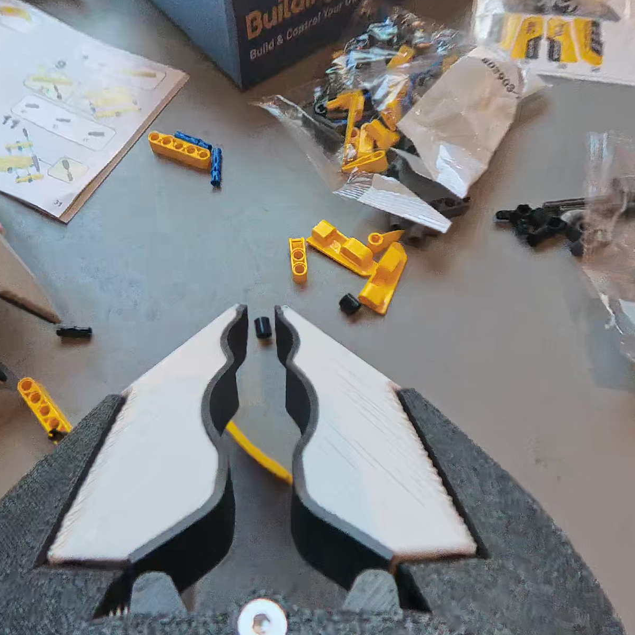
| direct distance the small black bush at (262,328)–point (46,306) | 0.094 meters |
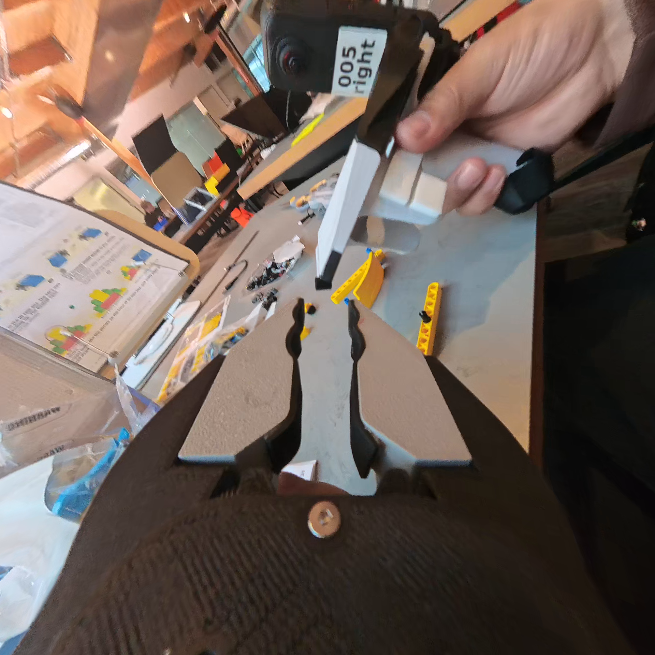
| direct distance point (579,82)–the long yellow holed beam at (429,319) | 0.145 meters |
